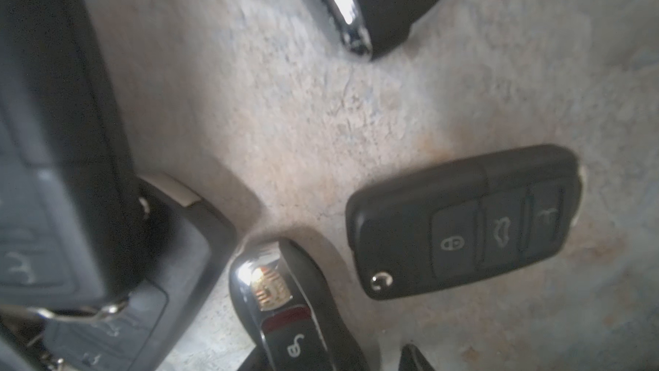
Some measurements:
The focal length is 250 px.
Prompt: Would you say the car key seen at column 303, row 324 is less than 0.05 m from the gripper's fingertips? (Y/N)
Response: Y.

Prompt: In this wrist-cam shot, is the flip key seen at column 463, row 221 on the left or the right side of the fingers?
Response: Right.

